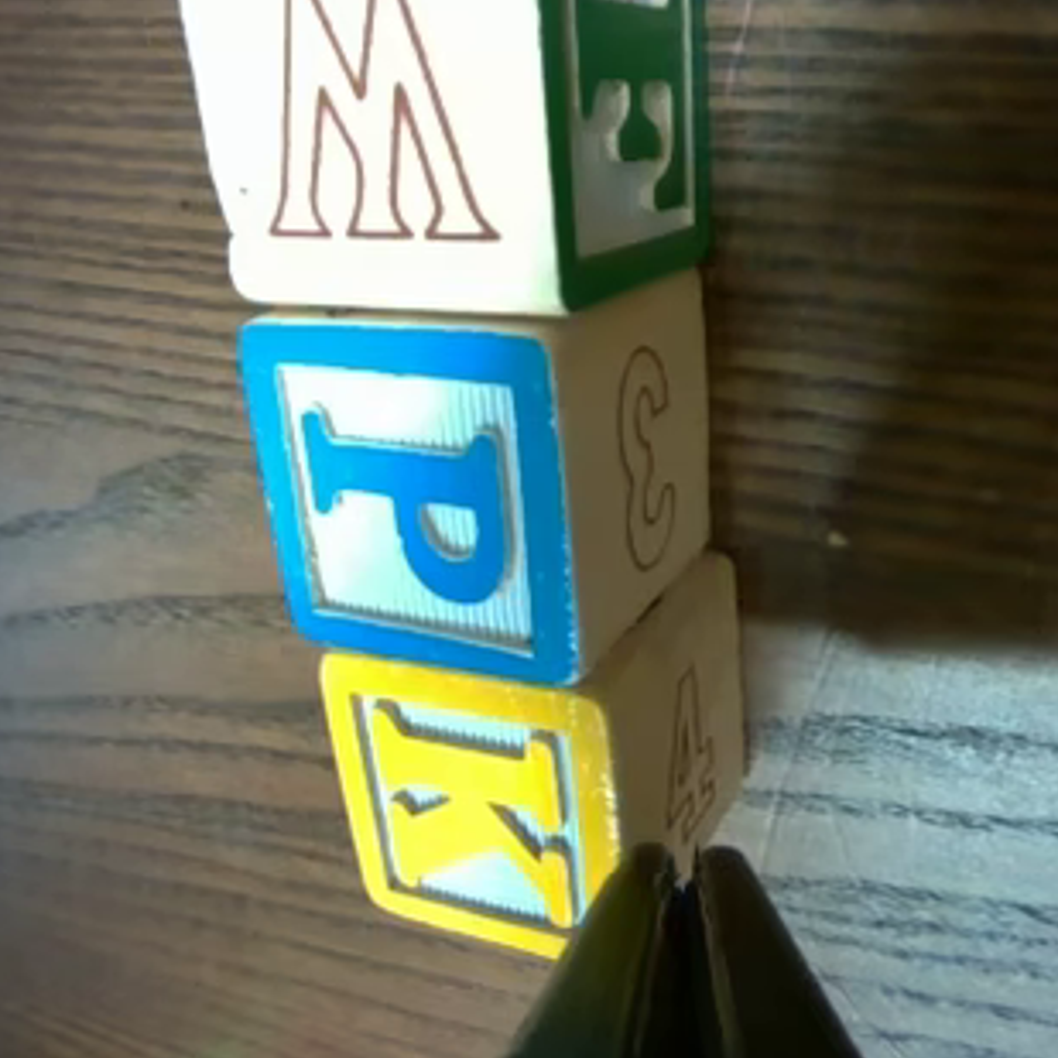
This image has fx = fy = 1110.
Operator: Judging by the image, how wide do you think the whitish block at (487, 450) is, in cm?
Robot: about 4.0 centimeters
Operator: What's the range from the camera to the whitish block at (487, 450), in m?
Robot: about 0.086 meters
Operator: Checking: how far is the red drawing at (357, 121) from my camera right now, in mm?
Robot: about 80 millimeters
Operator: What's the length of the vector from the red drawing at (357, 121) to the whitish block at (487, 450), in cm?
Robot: about 2.6 centimeters
